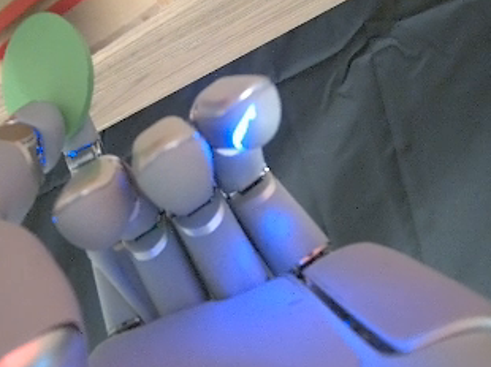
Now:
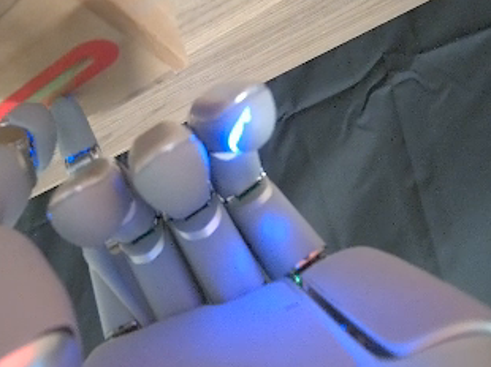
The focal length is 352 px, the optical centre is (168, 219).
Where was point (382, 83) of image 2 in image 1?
[363, 50]
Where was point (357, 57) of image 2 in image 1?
[338, 25]
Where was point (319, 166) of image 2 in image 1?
[301, 136]
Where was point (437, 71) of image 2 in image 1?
[416, 38]
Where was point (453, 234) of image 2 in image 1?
[430, 199]
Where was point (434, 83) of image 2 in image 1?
[413, 49]
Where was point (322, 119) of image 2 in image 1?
[304, 88]
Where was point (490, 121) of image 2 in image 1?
[466, 86]
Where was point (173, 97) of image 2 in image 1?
[156, 65]
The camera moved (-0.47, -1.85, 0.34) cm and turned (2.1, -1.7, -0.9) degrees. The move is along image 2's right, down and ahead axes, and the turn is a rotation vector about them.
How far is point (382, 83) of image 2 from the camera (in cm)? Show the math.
Same point in image 1: (363, 50)
Lens distortion: small, but non-square pixels can throw off triangulation
Depth by eye ≈ 42.5 cm
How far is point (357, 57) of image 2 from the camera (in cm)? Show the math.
Same point in image 1: (338, 25)
Lens distortion: small, but non-square pixels can throw off triangulation
Depth by eye ≈ 43.2 cm
